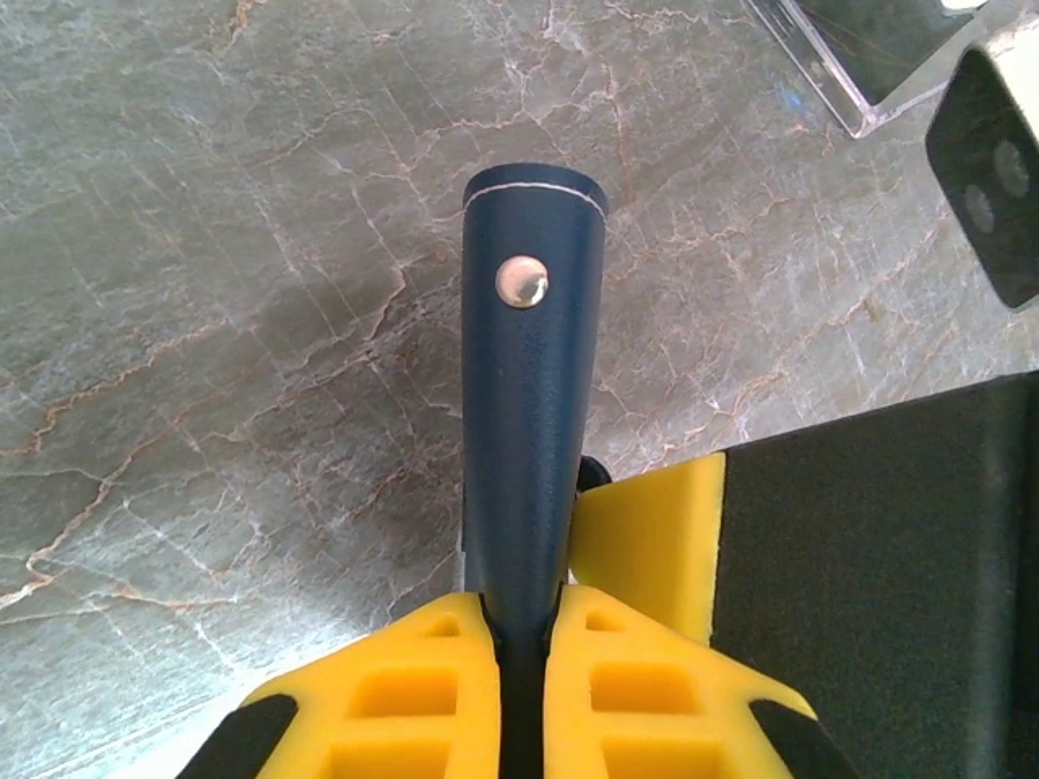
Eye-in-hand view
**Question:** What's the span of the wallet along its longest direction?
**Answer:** 6.3 cm

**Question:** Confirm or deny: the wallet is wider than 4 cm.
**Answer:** no

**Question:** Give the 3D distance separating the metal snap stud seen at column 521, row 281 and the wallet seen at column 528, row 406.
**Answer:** 1.6 cm

